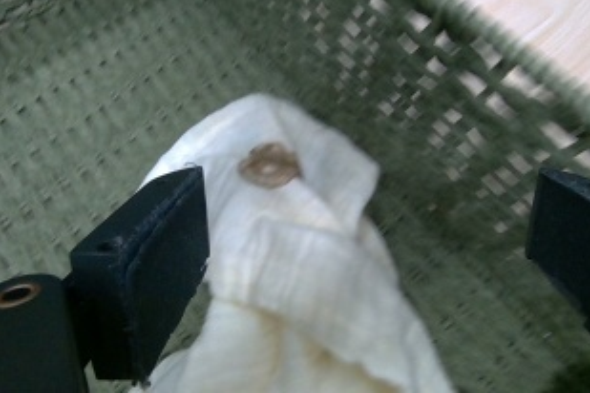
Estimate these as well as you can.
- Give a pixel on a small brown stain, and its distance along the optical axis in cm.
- (268,165), 20 centimeters
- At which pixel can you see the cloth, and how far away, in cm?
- (300,258), 17 centimeters
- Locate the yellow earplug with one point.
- not found
